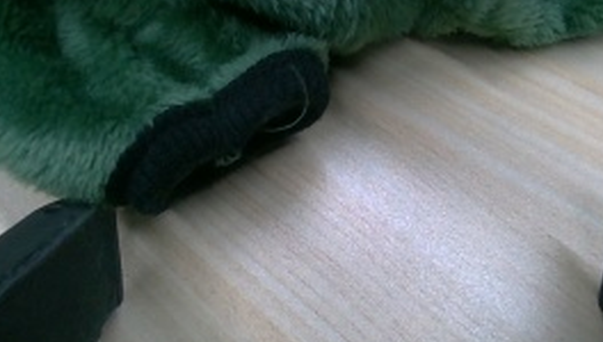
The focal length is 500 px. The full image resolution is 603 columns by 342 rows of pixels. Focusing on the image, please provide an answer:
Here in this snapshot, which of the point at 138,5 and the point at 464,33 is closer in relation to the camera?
the point at 138,5

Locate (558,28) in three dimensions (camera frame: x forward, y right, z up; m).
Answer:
(0.121, 0.063, 0.035)

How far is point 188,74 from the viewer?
0.268ft

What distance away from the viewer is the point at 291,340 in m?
0.09

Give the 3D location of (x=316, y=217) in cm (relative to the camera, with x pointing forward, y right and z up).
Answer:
(10.5, 0.3, -1.0)

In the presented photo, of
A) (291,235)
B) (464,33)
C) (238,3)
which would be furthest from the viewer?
(464,33)

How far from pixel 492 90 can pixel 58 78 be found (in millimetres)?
94

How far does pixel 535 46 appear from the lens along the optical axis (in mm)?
125

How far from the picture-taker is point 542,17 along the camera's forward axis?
119 millimetres

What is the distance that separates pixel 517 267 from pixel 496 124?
0.03m

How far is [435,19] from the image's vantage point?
0.373ft

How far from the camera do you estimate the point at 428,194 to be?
4.20 inches

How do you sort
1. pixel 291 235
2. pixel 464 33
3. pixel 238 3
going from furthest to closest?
pixel 464 33
pixel 291 235
pixel 238 3

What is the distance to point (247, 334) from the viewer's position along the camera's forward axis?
9.5cm

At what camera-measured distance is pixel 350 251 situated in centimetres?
10.2

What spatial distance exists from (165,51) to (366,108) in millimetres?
51

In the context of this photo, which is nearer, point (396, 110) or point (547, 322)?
point (547, 322)

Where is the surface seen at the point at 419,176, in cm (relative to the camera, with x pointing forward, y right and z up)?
(10.9, 2.6, -0.1)

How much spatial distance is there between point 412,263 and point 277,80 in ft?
0.15

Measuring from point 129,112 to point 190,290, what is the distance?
37mm

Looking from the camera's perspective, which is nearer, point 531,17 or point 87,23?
point 87,23

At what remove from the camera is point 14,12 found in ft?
0.32

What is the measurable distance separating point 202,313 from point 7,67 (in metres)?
0.06
